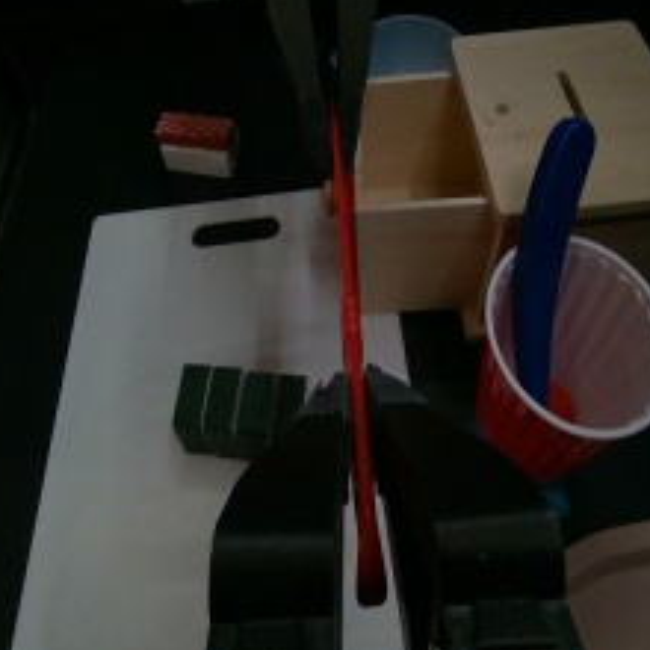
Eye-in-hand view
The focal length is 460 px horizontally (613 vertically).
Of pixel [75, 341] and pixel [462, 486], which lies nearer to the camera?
Pixel [462, 486].
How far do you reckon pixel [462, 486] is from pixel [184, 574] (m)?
0.273 metres.
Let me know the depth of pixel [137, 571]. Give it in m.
0.304 metres.
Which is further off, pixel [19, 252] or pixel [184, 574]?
Pixel [19, 252].
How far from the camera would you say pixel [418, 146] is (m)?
0.416 metres.
